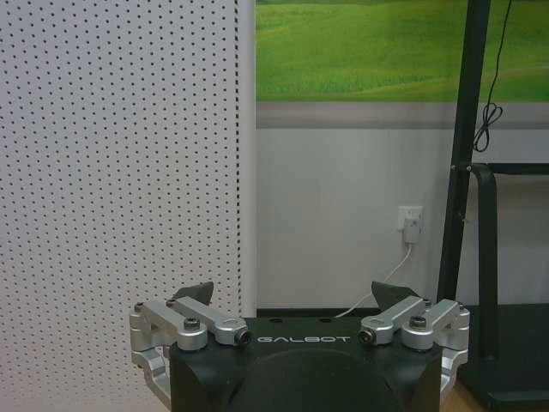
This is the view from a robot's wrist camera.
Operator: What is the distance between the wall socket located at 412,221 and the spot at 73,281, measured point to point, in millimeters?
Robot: 986 mm
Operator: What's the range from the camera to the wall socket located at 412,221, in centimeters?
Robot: 113.8 cm
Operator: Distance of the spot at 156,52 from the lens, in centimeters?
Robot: 54.7 cm
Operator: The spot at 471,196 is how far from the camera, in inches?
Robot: 45.1 in
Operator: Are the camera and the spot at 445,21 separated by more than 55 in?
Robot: No
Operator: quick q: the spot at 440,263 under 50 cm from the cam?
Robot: No
